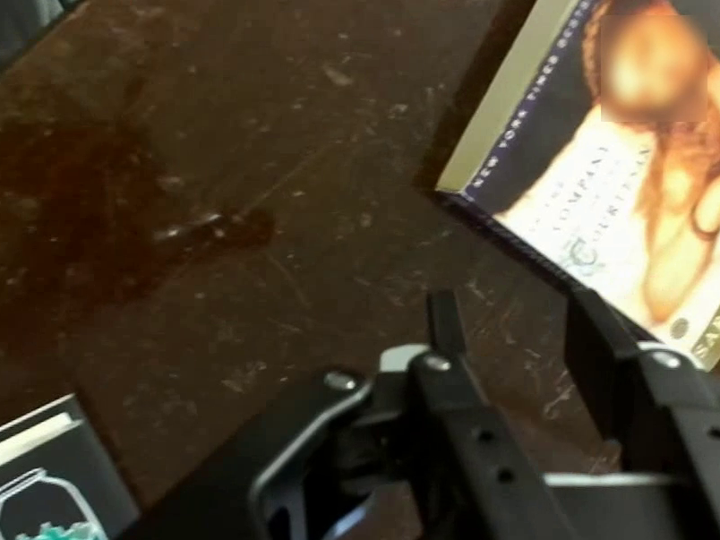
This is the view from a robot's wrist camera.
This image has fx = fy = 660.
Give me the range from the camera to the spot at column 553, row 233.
0.304 m
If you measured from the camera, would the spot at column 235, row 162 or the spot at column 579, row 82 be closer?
the spot at column 235, row 162
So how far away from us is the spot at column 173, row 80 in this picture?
0.233 m
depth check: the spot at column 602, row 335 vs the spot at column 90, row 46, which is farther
the spot at column 90, row 46
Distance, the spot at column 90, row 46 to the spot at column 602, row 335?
0.184 m
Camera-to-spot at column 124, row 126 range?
0.229 m
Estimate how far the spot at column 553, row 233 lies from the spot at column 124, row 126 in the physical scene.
0.190 m
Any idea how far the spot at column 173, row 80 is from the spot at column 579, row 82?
0.177 m
